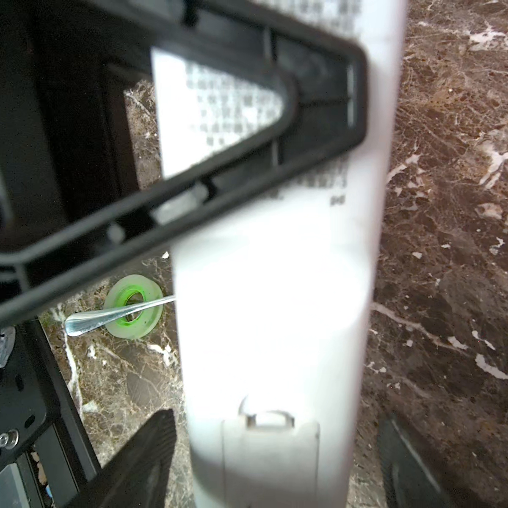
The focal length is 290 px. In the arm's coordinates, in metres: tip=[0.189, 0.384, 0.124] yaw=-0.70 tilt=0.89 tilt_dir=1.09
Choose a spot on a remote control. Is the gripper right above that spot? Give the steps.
Remote control: pixel (280, 329)
Going straight down, the gripper lands at: (270, 425)
Offset right in the image ≈ 0.013 m
Offset up in the image ≈ 0.022 m
Image right, in the arm's axes = (cos(yaw), sin(yaw)) = (cos(-0.70), sin(-0.70)) = (0.765, -0.644)
Image up, in the arm's axes = (-sin(yaw), cos(yaw)) = (0.644, 0.765)
Move = offset right × image right + offset up × image up = 0.013 × (0.765, -0.644) + 0.022 × (0.644, 0.765) = (0.024, 0.008) m
Goal = tip + move = (0.189, 0.384) + (0.024, 0.008) = (0.213, 0.392) m
Length of the move = √(0.024² + 0.008²) = 0.025 m
Lined up (within 0.02 m)? 0.025 ≥ 0.02, so no
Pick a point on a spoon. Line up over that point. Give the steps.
Spoon: pixel (108, 318)
Going straight down, the gripper lands at: (270, 425)
Offset right in the image ≈ -0.164 m
Offset up in the image ≈ 0.063 m
Image right, in the arm's axes = (cos(yaw), sin(yaw)) = (cos(-0.70), sin(-0.70)) = (0.765, -0.644)
Image up, in the arm's axes = (-sin(yaw), cos(yaw)) = (0.644, 0.765)
Move = offset right × image right + offset up × image up = -0.164 × (0.765, -0.644) + 0.063 × (0.644, 0.765) = (-0.085, 0.154) m
Goal = tip + move = (0.189, 0.384) + (-0.085, 0.154) = (0.104, 0.538) m
Length of the move = √((-0.085)² + 0.154²) = 0.176 m
Lined up before the move (within 0.02 m)? 0.176 ≥ 0.02, so no
